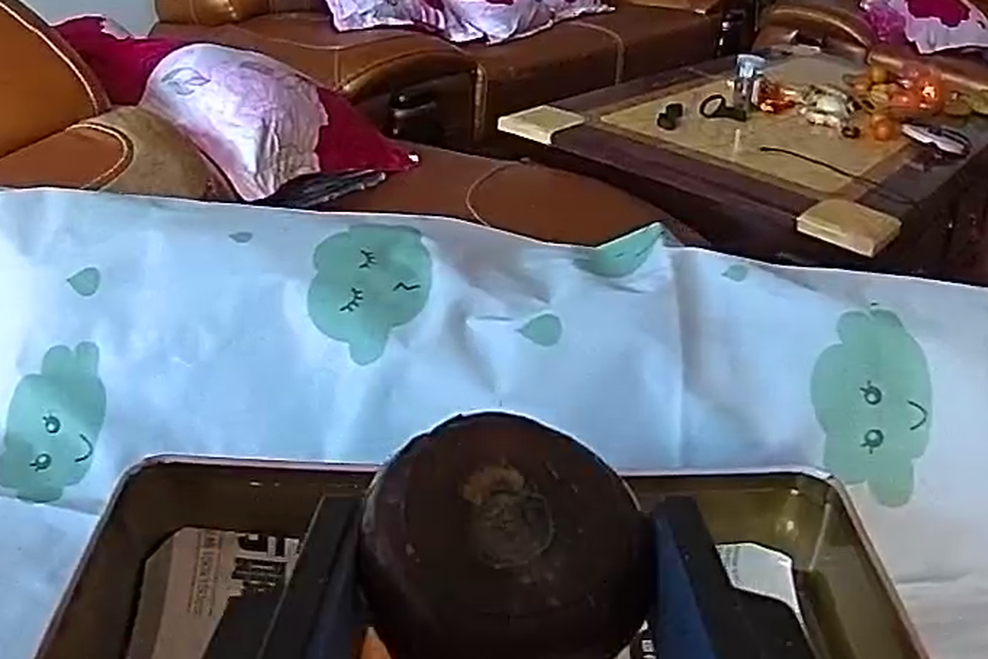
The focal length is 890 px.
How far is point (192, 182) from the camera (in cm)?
113.9
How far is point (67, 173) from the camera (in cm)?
102.1
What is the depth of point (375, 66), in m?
2.06
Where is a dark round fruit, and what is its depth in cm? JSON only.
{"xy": [502, 559], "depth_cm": 10.5}
